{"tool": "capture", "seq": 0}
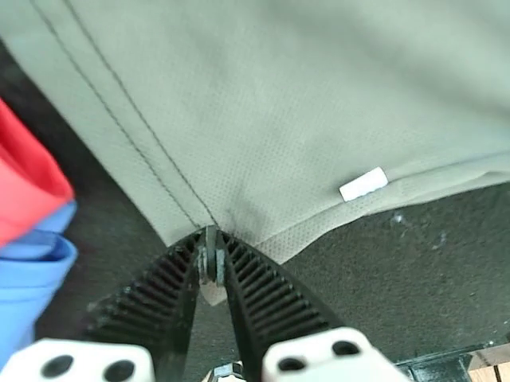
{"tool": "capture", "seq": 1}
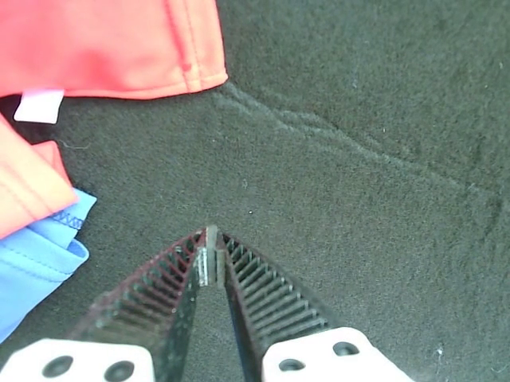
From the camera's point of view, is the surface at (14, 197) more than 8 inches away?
no

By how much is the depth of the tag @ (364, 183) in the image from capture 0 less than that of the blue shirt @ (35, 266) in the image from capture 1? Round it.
1 inch

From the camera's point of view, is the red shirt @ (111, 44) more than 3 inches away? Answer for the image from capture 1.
yes

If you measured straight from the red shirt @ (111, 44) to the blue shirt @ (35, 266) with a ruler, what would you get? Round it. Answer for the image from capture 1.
4 inches

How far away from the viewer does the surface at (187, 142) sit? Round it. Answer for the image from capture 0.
5 inches

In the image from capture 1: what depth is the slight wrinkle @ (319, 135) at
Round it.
7 inches

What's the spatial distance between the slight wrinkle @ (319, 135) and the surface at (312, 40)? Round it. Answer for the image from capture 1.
2 inches

